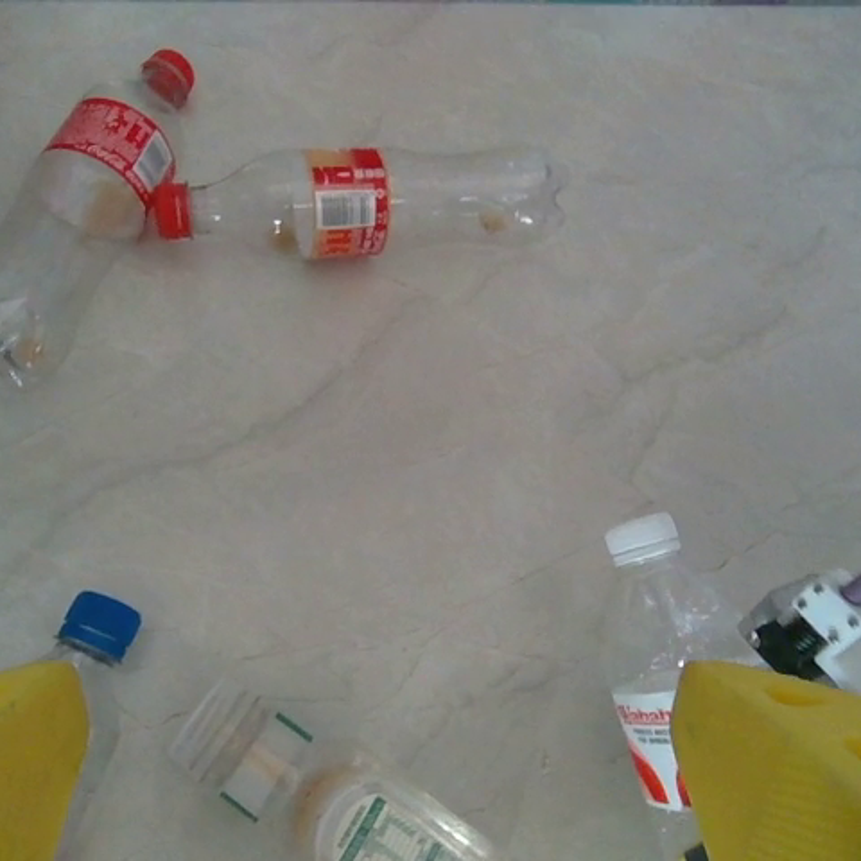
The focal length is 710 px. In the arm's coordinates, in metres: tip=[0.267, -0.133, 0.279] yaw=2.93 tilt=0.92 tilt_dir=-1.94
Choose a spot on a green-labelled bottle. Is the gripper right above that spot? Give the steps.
Green-labelled bottle: at (330, 799)
Going straight down, the gripper lands at: (265, 748)
Error right in the picture ≈ 0.027 m
Error up in the picture ≈ -0.019 m
Picture right, in the arm's axes = (cos(yaw), sin(yaw)) = (cos(2.93), sin(2.93)) = (-0.978, 0.210)
Picture up, in the arm's axes = (-sin(yaw), cos(yaw)) = (-0.210, -0.978)
Move = error right · picture right + error up · picture up = 0.027 · (-0.978, 0.210) + (-0.019) · (-0.210, -0.978) = (-0.022, 0.024) m
Goal = tip + move = (0.267, -0.133) + (-0.022, 0.024) = (0.245, -0.109) m
Distance to move = √((-0.022)² + 0.024²) = 0.033 m
Lined up (within 0.02 m)? 0.033 ≥ 0.02, so no
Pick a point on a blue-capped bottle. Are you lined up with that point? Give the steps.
Blue-capped bottle: at (97, 632)
Going straight down, the gripper lands at: (265, 748)
Error right in the picture ≈ -0.073 m
Error up in the picture ≈ 0.044 m
Picture right, in the arm's axes = (cos(yaw), sin(yaw)) = (cos(2.93), sin(2.93)) = (-0.978, 0.210)
Picture up, in the arm's axes = (-sin(yaw), cos(yaw)) = (-0.210, -0.978)
Move = error right · picture right + error up · picture up = -0.073 · (-0.978, 0.210) + 0.044 · (-0.210, -0.978) = (0.062, -0.058) m
Goal = tip + move = (0.267, -0.133) + (0.062, -0.058) = (0.329, -0.191) m
Distance to move = √(0.062² + (-0.058)²) = 0.085 m
Lined up (within 0.02 m)? 0.085 ≥ 0.02, so no
